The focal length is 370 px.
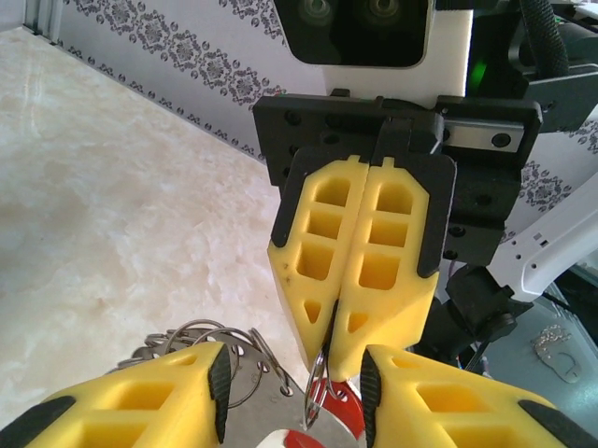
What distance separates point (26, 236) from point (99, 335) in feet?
0.394

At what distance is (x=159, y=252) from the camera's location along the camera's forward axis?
1.312 ft

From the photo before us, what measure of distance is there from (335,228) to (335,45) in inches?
2.15

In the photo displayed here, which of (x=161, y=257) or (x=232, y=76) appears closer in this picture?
(x=161, y=257)

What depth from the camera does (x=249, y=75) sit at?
2.149ft

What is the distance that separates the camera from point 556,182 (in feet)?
2.306

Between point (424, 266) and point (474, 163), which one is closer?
point (424, 266)

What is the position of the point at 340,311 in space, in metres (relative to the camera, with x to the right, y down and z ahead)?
(0.013, 0.023, 0.101)

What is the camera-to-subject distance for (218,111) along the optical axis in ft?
2.296

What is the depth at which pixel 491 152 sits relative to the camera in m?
0.133

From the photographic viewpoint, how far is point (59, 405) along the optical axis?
6.2 cm

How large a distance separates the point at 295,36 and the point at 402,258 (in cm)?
7.2

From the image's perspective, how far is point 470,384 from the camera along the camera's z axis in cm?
7.0

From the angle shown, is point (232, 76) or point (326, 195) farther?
point (232, 76)

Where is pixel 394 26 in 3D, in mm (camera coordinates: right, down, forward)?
(28, -54, 98)

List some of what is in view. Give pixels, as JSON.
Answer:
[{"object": "key", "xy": [310, 439]}]

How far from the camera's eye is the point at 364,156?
121mm

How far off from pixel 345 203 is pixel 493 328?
0.404m
